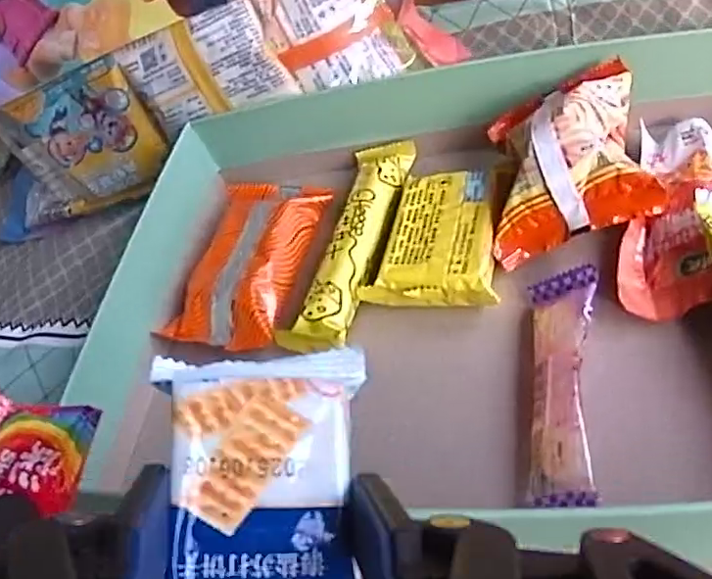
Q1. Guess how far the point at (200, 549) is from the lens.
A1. 122 mm.

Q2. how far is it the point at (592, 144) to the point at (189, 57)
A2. 236 mm.

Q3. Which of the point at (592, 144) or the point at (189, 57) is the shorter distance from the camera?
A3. The point at (592, 144).

